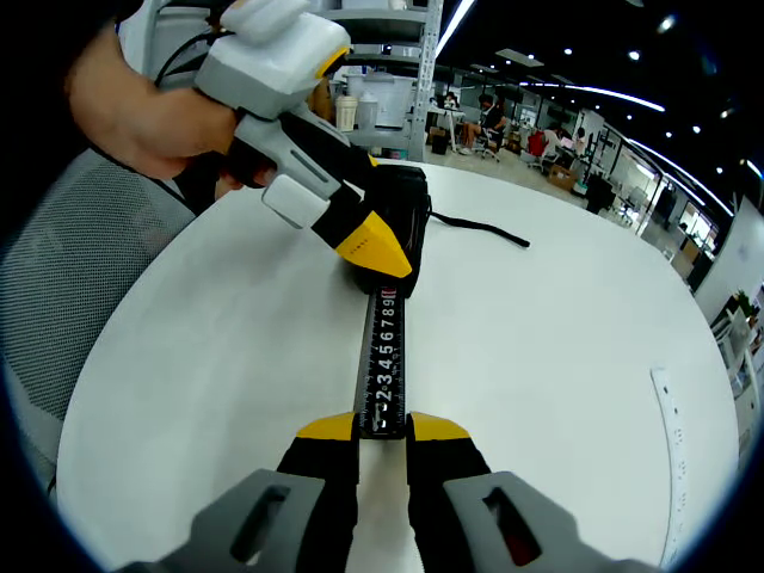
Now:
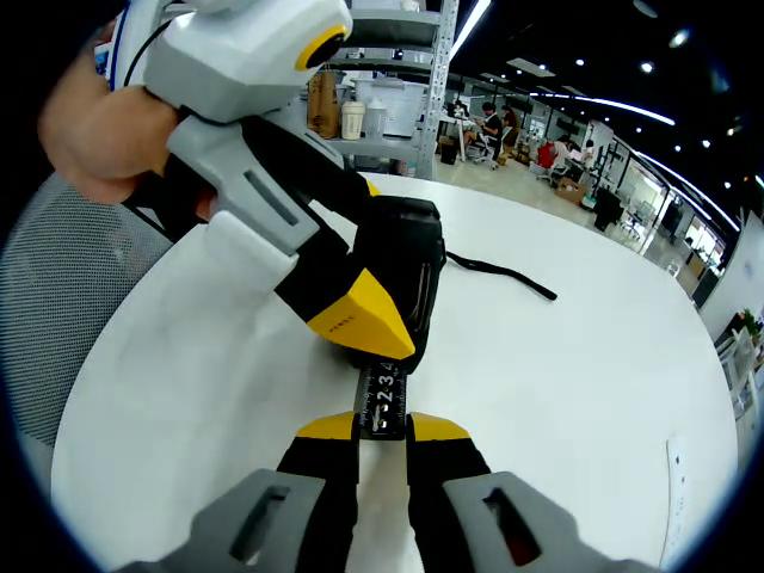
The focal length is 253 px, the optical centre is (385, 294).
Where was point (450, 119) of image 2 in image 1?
[440, 111]
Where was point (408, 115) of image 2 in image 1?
[399, 107]
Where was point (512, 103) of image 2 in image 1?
[502, 93]
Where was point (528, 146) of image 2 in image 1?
[519, 135]
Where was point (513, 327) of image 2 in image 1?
[492, 265]
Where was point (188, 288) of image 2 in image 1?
[217, 246]
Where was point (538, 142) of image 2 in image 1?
[529, 131]
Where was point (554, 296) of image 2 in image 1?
[528, 243]
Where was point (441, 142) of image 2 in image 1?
[431, 133]
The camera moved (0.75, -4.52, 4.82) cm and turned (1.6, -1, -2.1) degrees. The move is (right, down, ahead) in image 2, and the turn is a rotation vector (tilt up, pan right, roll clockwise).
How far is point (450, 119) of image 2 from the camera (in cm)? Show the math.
In image 1: (440, 111)
Lens distortion: too large to triangulate
Estimated depth ≈ 308.5 cm
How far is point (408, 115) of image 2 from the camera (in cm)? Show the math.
In image 1: (399, 107)
Lens distortion: too large to triangulate
Estimated depth ≈ 83.5 cm
